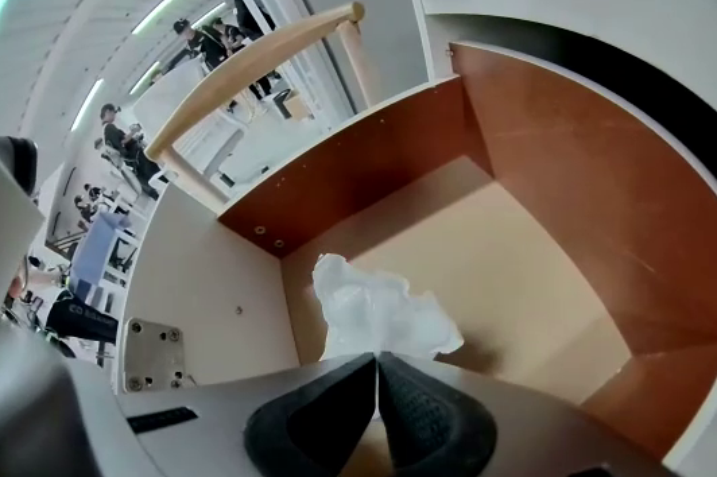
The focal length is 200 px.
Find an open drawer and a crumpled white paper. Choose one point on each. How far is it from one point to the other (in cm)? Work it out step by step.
Open drawer: at (537, 248), depth ≈ 15.9 cm
Crumpled white paper: at (382, 307), depth ≈ 12.0 cm
Offset in the image plane ≈ 14.8 cm
Depth offset = 15.9 - 12.0 = 3.9 cm
Distance = √(offset in the image plane² + depth offset²) = √(14.8² + 3.9²) = 15.3 cm
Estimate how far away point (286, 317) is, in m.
0.21
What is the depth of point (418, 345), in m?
0.11
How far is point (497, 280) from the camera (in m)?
0.16
